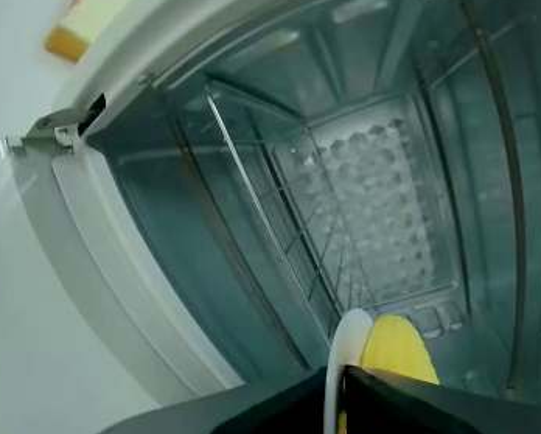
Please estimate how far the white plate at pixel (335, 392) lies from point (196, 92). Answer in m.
0.151 meters.

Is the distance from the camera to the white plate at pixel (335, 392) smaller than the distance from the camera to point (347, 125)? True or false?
True.

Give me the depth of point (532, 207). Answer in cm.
8.1 centimeters.

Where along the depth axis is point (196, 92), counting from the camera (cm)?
11.1 centimeters.

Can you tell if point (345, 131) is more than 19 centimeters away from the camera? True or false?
True.

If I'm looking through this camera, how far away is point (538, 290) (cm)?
8.2 centimeters.

